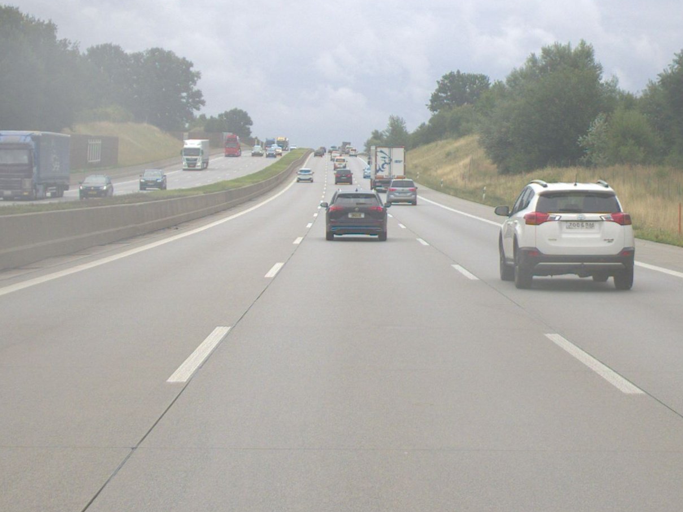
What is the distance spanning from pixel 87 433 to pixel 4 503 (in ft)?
8.39

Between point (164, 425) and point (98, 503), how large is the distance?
10.0ft

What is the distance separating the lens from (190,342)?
18819 mm

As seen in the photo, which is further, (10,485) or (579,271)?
(579,271)

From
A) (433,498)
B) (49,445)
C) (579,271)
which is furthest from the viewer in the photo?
(579,271)

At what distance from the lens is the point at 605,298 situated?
26866 mm

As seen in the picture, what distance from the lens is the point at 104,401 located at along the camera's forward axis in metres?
13.7

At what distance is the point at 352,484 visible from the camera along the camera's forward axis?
1009 cm

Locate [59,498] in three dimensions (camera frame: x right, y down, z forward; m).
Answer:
(-1.37, 1.17, 9.43)

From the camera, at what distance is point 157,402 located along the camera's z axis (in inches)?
541

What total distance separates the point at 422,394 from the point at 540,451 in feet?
9.96

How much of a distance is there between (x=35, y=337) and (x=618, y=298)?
10.3m

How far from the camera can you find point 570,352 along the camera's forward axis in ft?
59.2

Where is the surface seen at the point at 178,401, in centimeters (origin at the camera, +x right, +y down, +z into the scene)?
(-117, 104, 1393)

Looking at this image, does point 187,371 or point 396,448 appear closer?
point 396,448

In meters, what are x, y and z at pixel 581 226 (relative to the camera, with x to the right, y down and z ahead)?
(3.42, -0.43, 27.64)

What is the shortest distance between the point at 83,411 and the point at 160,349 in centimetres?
492

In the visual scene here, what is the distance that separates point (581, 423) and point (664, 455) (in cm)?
157

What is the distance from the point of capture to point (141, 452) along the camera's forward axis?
11.2 metres

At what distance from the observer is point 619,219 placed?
90.7 feet

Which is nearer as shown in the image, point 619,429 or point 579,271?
point 619,429

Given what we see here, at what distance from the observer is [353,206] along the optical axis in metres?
52.0

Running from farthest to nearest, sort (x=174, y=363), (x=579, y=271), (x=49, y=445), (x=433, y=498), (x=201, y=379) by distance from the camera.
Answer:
(x=579, y=271) → (x=174, y=363) → (x=201, y=379) → (x=49, y=445) → (x=433, y=498)
